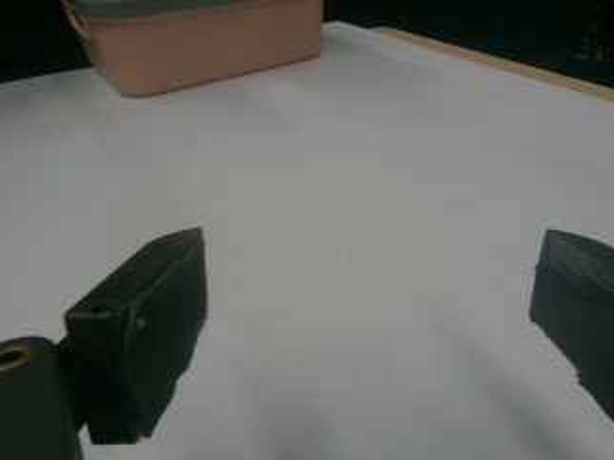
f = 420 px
Query: Where in the image do you see a pink bin, and how far from the camera (in meters)?
Result: column 200, row 39, 0.42 m
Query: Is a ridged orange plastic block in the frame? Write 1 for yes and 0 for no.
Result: 0
Query: Say the depth of the point at column 469, row 156. Round it.
Result: It's about 0.31 m away.
